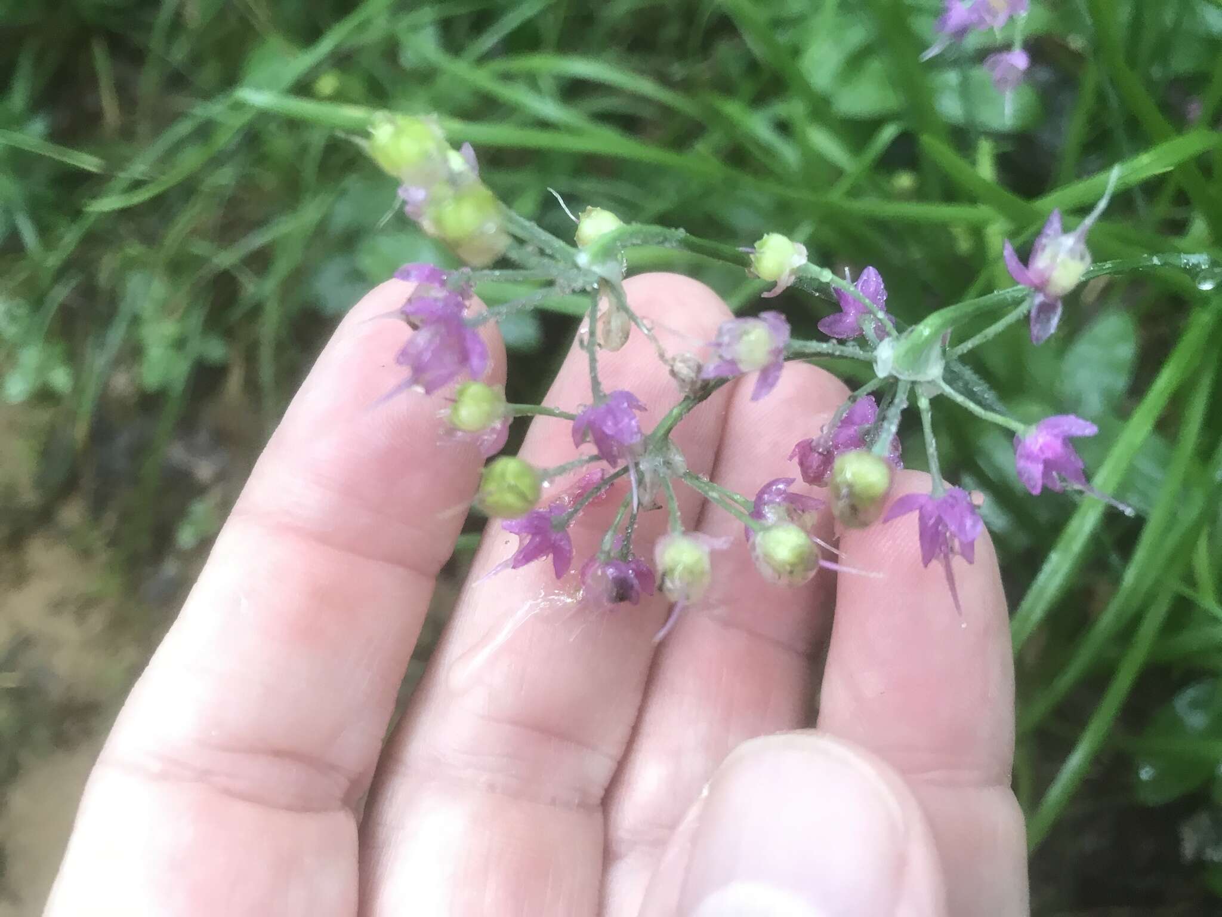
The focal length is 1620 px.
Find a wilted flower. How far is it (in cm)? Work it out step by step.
Location: (1054, 265)
Endpoints: (1031, 342), (1113, 170)
Span in the image = sqrt((1113 - 1031)^2 + (342 - 170)^2) = 191 px
Real span: about 1.6 cm
Depth = focal length * real span / span in the image = 1620 * 1.6 / 191 = 13.6 cm
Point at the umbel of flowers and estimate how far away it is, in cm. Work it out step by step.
Location: (697, 373)
Endpoints: (410, 337), (1088, 434)
Span in the image = sqrt((1088 - 410)^2 + (434 - 337)^2) = 685 px
Real span: about 6.1 cm
Depth = focal length * real span / span in the image = 1620 * 6.1 / 685 = 14.4 cm
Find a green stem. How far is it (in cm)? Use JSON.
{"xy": [594, 348], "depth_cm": 14.1}
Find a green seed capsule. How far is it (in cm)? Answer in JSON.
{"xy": [859, 487], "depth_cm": 13.8}
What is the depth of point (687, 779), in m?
0.19
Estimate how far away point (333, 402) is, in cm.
18.4
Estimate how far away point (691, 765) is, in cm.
19.3
